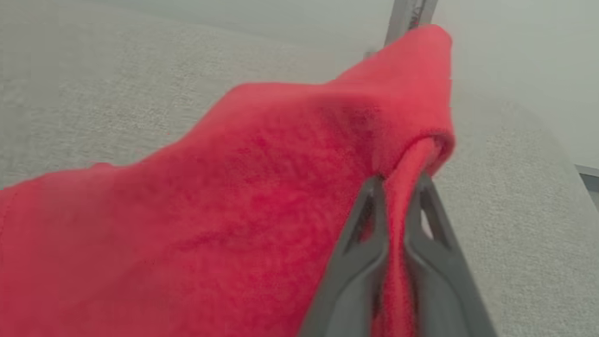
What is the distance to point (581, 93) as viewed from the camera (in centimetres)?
62.0

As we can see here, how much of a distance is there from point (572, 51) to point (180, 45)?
54.7 cm

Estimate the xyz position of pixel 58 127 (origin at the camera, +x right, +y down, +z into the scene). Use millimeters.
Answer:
(-145, -26, 296)

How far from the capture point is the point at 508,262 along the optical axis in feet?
0.82

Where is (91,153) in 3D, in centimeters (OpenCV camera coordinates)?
(-11.9, -0.9, 28.0)

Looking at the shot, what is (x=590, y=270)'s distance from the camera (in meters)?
0.26

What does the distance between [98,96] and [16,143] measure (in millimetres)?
61

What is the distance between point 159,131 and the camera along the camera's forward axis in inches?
11.79

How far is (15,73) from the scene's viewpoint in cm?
33.5

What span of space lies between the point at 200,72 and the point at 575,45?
538mm

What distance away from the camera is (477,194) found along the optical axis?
0.29m

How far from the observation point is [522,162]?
1.091 feet

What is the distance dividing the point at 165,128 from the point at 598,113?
678mm

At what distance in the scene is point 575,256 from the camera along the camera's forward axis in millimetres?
262

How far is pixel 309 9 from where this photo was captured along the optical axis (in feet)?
1.97

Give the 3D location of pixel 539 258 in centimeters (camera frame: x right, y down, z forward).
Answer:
(15.5, 6.0, 25.7)

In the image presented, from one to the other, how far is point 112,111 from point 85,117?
0.054ft
